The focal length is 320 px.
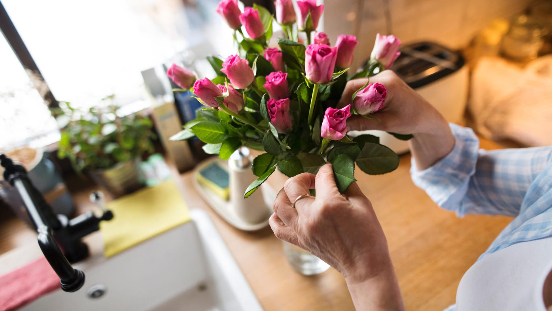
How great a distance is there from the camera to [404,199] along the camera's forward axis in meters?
0.83

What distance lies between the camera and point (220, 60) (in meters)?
0.51

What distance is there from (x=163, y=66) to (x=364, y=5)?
0.61 m

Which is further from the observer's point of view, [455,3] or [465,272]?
[455,3]

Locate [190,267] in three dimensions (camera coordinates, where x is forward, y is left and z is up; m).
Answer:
(0.87, 0.23, -0.31)

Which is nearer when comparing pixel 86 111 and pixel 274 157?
pixel 274 157

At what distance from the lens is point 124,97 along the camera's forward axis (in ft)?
3.50

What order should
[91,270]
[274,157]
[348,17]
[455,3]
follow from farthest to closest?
[455,3], [348,17], [91,270], [274,157]

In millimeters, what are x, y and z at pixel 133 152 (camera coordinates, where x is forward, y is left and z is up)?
(866, 387, 7)

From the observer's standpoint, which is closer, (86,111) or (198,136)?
(198,136)

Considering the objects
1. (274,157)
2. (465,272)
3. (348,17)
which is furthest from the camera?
(348,17)

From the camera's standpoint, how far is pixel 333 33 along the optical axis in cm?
96

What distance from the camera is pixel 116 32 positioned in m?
1.03

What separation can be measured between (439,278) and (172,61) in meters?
0.83

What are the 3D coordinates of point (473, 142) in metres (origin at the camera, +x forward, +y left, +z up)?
(0.67, -0.42, 0.03)

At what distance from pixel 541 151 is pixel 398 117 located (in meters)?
0.31

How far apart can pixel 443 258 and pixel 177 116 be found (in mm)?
747

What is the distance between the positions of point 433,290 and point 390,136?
0.38m

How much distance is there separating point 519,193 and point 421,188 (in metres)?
0.22

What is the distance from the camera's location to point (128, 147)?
2.73ft

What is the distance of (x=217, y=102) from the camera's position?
1.26ft

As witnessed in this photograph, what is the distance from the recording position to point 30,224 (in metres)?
0.81

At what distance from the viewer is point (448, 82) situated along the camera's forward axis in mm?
892
